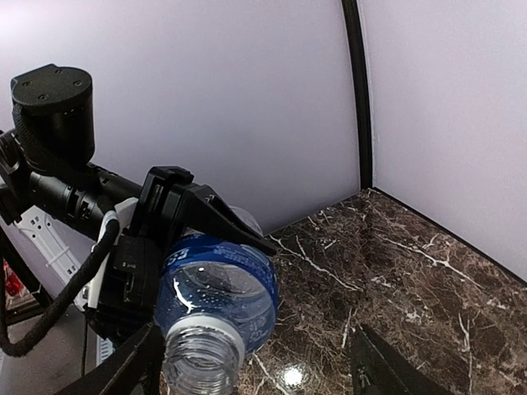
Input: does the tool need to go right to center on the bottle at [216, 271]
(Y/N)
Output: N
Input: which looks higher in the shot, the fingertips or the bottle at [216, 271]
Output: The bottle at [216, 271].
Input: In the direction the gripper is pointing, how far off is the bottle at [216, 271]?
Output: 3.7 centimeters forward.
